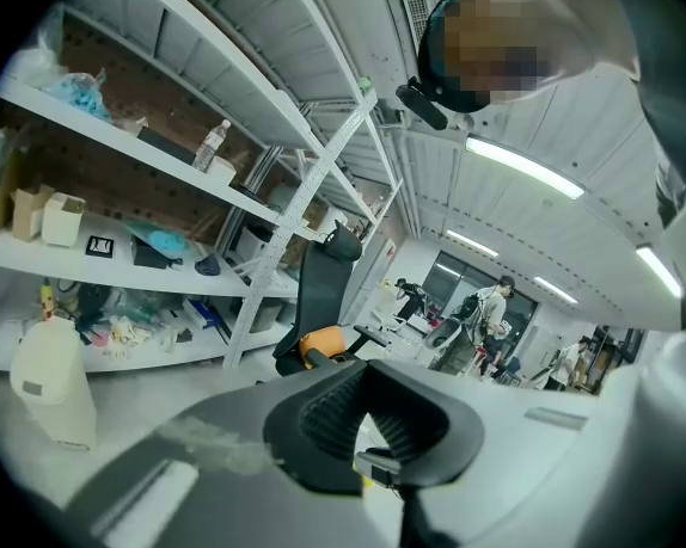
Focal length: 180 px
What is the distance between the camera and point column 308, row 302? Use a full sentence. The z-distance from the camera to point column 308, row 302 is 2.7 feet.
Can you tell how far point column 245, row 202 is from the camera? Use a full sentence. Measured from the camera, point column 245, row 202 is 2.2 feet away.
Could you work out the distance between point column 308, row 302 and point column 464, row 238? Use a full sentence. The estimated distance from point column 464, row 238 to point column 308, row 302 is 11.6 feet.
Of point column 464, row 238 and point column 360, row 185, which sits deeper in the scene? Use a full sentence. Of point column 464, row 238 and point column 360, row 185, the one sitting further away is point column 464, row 238.
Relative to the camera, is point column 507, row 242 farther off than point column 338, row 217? Yes
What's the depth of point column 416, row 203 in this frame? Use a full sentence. In this image, the depth of point column 416, row 203 is roughly 10.7 feet.
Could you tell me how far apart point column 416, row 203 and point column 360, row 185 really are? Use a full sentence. The distance separating point column 416, row 203 and point column 360, row 185 is roughly 5.3 feet.
